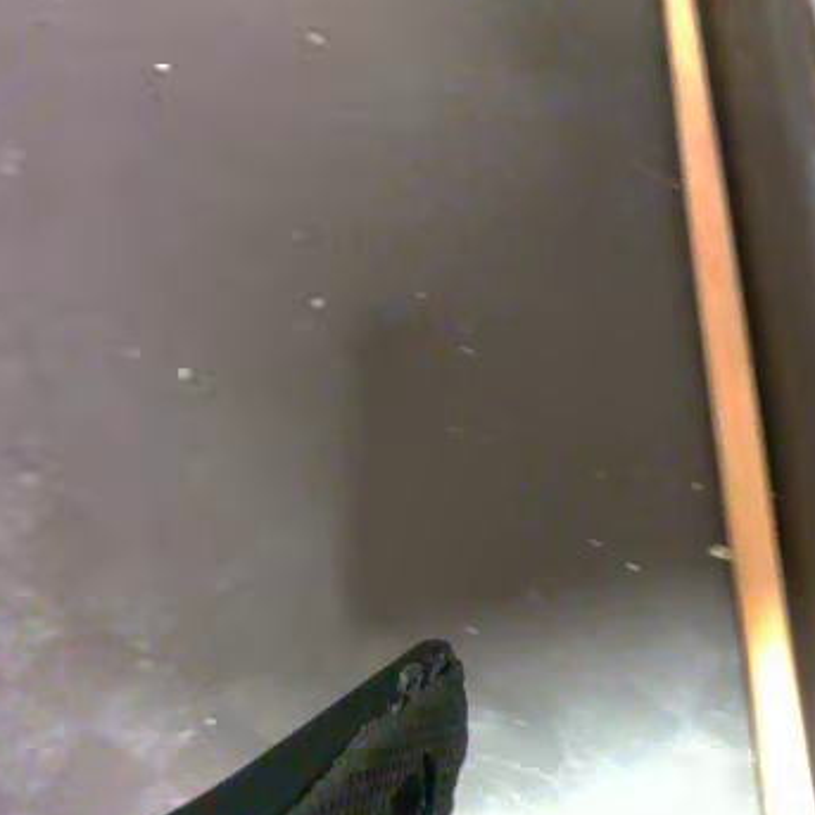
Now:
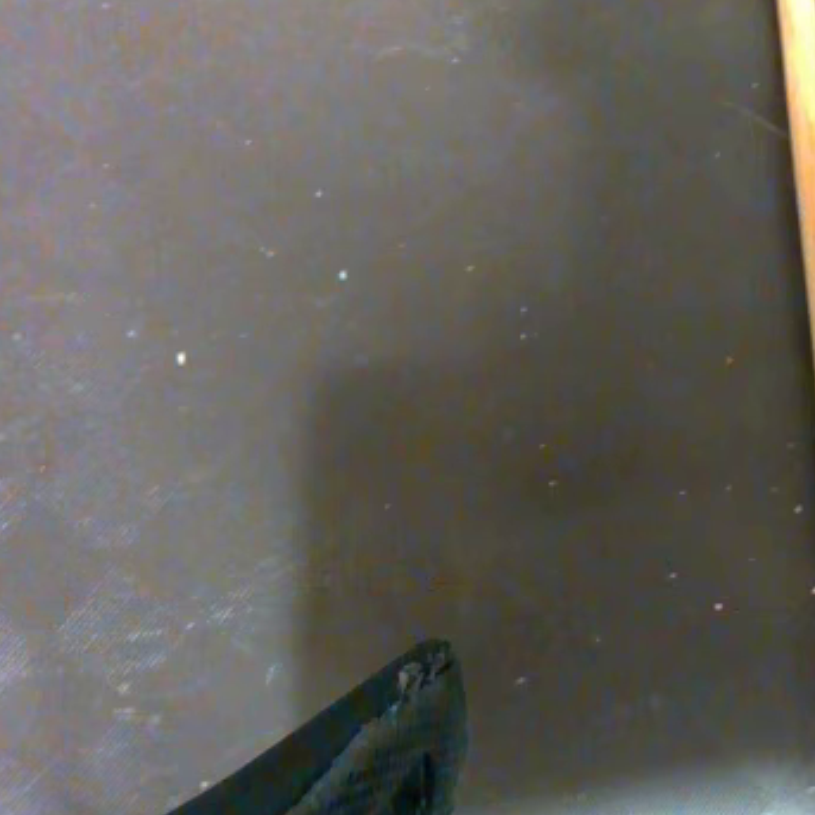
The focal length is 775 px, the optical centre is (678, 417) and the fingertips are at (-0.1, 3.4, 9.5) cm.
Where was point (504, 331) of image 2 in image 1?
[453, 348]
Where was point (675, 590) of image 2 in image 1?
[598, 552]
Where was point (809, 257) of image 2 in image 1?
[700, 289]
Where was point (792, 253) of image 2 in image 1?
[686, 285]
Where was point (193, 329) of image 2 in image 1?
[192, 347]
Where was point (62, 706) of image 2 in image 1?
[92, 660]
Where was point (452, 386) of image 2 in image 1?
[411, 394]
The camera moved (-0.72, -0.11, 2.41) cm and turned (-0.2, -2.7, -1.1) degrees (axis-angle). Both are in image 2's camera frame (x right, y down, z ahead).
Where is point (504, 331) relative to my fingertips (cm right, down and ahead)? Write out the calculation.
Match in image 1: (453, 348)
Lens distortion: small
Without the rotation = (453, 348) rotated by (0.2, 2.7, 1.1) degrees = (493, 342)
Parallax in x = 493 - 504 = -11 px
Pixels from centre = 493 - 678 = -185 px
Depth = (focal length · move right - pixels from centre · move ahead) / parallax = (775 · (-0.72) - (-185) · 2.41) / (-11) = (-558 - (-445.85)) / (-11) = -112.15 / (-11) = 10.2 cm
Right of the camera = (x - centre x) · depth / focal length = (504 - 678) · 10.2 / 775 = -2.3 cm
Down from the camera = (y - centre y) · depth / focal length = (331 - 417) · 10.2 / 775 = -1.1 cm
Offset = (right, down, depth) - fingertips = (-2.3, -1.1, 10.2) - (-0.1, 3.4, 9.5) = (-2.2, -4.5, 0.7) cm
Between the fingers? no
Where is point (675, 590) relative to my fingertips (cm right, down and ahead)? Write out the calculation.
Match in image 1: (598, 552)
Lens distortion: small
Without the rotation = (598, 552) rotated by (0.2, 2.7, 1.1) degrees = (632, 548)
Parallax in x = 632 - 675 = -43 px
Pixels from centre = 632 - 678 = -46 px
Depth = (focal length · move right - pixels from centre · move ahead) / parallax = (775 · (-0.72) - (-46) · 2.41) / (-43) = (-558 - (-110.86)) / (-43) = -447.14 / (-43) = 10.4 cm
Right of the camera = (x - centre x) · depth / focal length = (675 - 678) · 10.4 / 775 = 0.0 cm
Down from the camera = (y - centre y) · depth / focal length = (590 - 417) · 10.4 / 775 = 2.3 cm
Offset = (right, down, depth) - fingertips = (0.0, 2.3, 10.4) - (-0.1, 3.4, 9.5) = (0.1, -1.1, 0.9) cm
Between the fingers? maybe
